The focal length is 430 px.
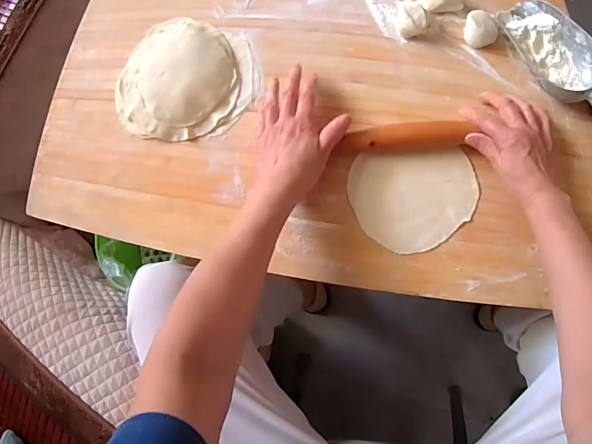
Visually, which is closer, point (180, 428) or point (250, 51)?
point (180, 428)

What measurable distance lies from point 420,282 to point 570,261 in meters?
0.188

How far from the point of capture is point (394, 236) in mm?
504

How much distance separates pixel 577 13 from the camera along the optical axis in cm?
47.0

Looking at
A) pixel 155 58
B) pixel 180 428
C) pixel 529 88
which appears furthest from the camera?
pixel 155 58

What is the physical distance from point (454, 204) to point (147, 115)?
43.3 centimetres

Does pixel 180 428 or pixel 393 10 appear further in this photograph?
pixel 393 10

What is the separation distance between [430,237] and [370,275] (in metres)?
0.087

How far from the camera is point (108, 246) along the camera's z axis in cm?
85.6

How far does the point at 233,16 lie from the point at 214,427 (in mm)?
543

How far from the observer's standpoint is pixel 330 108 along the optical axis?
1.729 feet

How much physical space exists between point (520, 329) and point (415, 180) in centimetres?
37.0

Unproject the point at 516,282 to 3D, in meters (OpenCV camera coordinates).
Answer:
(0.268, 0.080, 0.466)

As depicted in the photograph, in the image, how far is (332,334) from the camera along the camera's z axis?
37.86 inches

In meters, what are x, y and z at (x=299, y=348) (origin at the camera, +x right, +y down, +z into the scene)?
(0.002, 0.294, 0.958)

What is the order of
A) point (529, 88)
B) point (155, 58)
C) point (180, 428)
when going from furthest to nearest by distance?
point (155, 58)
point (529, 88)
point (180, 428)

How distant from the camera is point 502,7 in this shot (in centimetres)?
50.1

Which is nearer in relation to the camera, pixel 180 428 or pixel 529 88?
pixel 180 428

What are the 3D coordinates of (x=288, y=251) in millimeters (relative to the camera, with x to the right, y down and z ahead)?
(-10, 36, 521)

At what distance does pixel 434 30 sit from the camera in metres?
0.515

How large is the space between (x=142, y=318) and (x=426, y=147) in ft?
1.358

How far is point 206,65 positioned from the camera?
0.548 meters

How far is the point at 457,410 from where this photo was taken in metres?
0.808
